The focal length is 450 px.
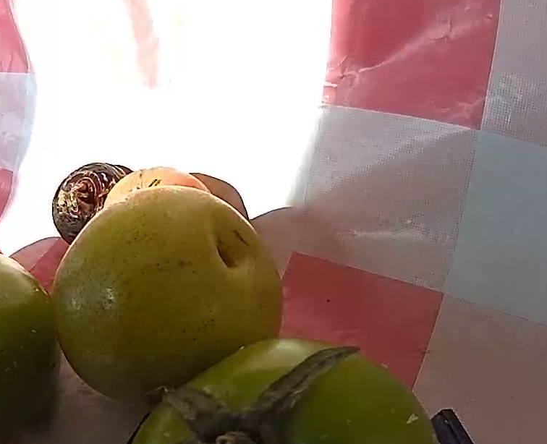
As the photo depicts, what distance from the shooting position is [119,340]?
9.4cm

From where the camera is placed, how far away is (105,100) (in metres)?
0.186

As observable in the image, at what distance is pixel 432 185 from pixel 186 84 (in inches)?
3.91

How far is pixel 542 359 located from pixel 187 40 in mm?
169

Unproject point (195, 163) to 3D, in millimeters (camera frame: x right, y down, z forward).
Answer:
(-31, -24, 179)

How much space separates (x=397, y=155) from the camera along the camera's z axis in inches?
5.64

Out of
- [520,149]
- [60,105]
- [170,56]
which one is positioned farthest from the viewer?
[60,105]

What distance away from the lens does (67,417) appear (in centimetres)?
12.7

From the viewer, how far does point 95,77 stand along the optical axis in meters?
0.184

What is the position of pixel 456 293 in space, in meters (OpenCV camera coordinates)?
(0.061, 0.022, 0.137)

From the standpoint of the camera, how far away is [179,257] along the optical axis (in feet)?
0.322

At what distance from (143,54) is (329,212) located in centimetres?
10.0

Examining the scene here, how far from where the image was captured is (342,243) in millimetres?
157

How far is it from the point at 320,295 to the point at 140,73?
11.6cm

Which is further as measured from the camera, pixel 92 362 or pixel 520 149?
pixel 520 149

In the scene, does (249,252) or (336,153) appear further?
(336,153)

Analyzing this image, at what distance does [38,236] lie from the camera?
0.202 meters

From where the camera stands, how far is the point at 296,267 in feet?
0.530

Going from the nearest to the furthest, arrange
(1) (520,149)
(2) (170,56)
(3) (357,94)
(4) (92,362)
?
(4) (92,362), (1) (520,149), (3) (357,94), (2) (170,56)

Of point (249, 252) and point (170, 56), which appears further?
point (170, 56)

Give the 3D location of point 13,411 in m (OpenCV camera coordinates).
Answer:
(-0.076, 0.050, 0.103)

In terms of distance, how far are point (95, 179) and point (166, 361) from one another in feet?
0.371

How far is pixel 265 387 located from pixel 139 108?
0.146 meters
